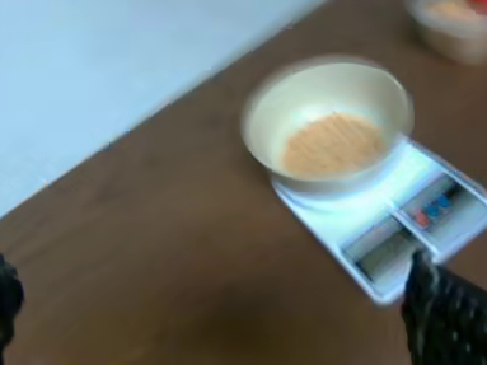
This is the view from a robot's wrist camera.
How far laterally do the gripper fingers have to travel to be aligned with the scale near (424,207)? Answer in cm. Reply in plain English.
The side-to-side move that centers the gripper on the scale near (424,207) is 21 cm right.

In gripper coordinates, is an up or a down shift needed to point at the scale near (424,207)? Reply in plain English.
In the end effector's frame, the vertical direction toward the scale near (424,207) is down.

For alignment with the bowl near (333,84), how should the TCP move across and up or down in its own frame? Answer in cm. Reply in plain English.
In the end effector's frame, pointing the fingers straight at the bowl near (333,84) calls for a shift of 14 cm right and 9 cm down.

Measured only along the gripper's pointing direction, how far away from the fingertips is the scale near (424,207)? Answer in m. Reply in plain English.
Along the tool axis, the scale near (424,207) sits beyond the tool tip by 0.27 m.

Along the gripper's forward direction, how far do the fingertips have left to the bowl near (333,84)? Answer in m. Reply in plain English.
In the pointing direction, the distance still to close between the jaws and the bowl near (333,84) is 0.40 m.

